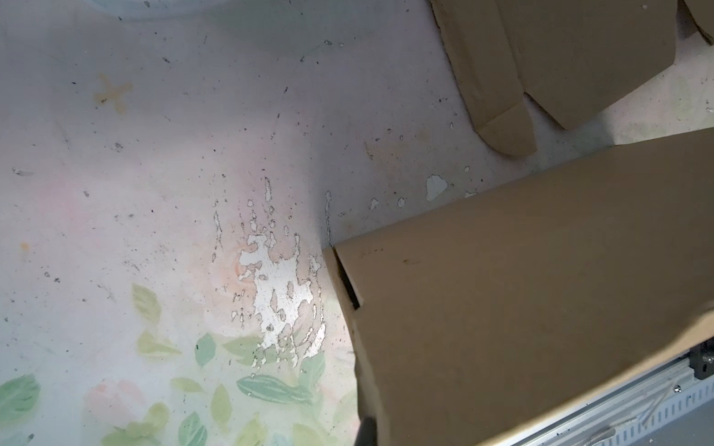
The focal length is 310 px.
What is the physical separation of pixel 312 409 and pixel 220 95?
0.836 feet

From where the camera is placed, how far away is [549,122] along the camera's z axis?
10.57 inches

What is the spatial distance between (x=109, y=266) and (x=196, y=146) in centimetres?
10.3

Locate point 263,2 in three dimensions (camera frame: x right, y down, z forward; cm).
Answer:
(-6.1, -13.6, 22.3)

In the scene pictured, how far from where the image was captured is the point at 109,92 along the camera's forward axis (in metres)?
0.217

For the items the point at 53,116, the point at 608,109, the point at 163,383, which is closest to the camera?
the point at 53,116

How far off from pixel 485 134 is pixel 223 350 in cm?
27.6

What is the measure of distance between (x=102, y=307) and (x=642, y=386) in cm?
57.0

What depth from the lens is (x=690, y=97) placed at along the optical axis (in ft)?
0.949

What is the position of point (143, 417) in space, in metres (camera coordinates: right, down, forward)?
(-0.177, 0.151, 0.252)

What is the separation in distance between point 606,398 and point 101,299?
522 millimetres

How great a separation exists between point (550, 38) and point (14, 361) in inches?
18.55

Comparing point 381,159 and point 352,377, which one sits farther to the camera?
point 352,377

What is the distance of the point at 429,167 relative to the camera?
25.8 cm

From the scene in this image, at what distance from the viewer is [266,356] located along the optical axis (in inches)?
10.26

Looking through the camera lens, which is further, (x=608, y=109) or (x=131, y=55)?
(x=608, y=109)

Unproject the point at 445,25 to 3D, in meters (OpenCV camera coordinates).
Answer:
(0.068, -0.138, 0.242)

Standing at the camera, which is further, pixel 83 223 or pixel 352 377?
pixel 352 377

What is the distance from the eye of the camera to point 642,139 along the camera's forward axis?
288mm

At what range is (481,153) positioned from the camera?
0.863ft

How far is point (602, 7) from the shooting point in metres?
0.257

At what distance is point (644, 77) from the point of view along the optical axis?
0.267m

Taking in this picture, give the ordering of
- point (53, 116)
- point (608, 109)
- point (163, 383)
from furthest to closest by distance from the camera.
point (608, 109)
point (163, 383)
point (53, 116)
